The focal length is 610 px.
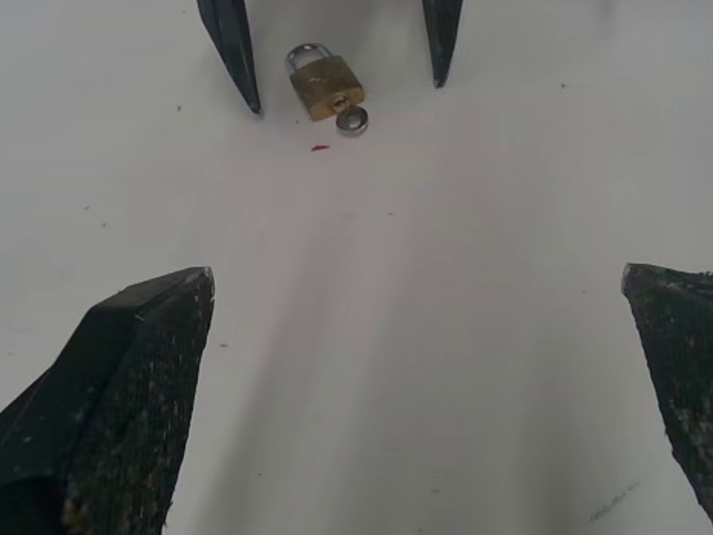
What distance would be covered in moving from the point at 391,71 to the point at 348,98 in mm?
25

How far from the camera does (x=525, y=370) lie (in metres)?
0.168

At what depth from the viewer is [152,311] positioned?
0.256ft

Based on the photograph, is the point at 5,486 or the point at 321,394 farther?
the point at 321,394

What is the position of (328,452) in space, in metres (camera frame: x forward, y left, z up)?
(0.166, 0.007, -0.050)

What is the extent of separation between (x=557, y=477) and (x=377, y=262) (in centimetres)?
8.2

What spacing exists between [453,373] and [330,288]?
4.7cm

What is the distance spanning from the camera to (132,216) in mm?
220

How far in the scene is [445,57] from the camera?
0.226 meters

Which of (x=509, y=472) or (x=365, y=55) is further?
(x=365, y=55)

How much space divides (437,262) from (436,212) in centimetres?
2.0

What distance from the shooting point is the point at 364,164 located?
0.218 meters

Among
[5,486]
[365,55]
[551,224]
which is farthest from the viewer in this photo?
[365,55]

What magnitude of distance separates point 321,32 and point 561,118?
0.364 ft

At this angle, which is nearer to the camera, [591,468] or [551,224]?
[591,468]

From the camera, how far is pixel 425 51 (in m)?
0.244

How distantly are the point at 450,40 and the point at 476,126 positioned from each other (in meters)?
0.035

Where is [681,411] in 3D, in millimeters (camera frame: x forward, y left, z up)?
(85, -46, -20)

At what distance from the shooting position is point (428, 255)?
0.195 metres

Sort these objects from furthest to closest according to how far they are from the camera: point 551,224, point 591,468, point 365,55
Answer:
point 365,55 → point 551,224 → point 591,468

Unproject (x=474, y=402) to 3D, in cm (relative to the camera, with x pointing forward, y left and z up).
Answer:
(16.7, -3.2, -3.7)

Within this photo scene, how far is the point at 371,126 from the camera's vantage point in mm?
228

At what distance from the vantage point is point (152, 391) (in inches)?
3.01
